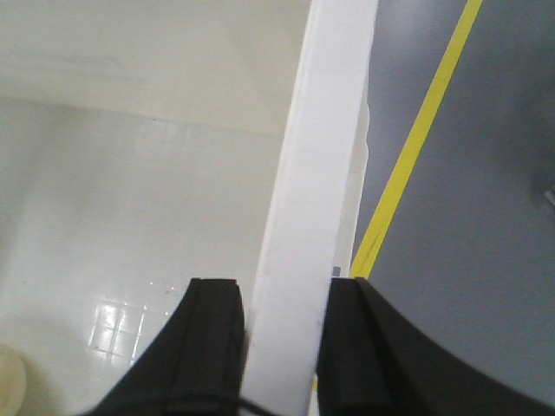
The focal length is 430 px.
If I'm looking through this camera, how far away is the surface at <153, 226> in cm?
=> I'd say 33.3cm.
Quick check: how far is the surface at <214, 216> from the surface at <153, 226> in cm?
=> ~4.7cm
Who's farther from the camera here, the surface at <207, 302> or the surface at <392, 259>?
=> Probably the surface at <392, 259>.
